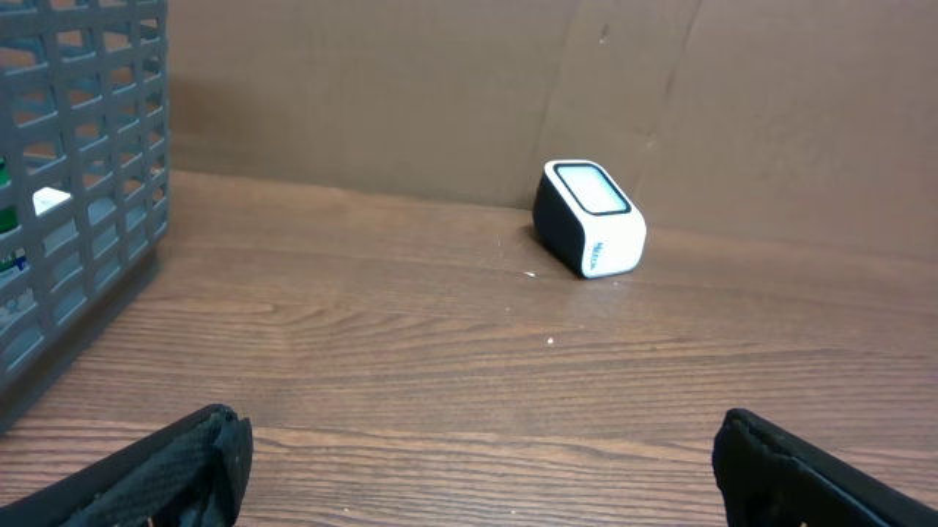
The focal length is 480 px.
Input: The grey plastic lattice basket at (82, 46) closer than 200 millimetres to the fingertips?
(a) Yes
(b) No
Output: (b) No
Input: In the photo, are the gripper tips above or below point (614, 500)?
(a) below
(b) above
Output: (b) above
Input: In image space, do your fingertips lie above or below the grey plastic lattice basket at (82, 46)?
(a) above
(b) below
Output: (b) below
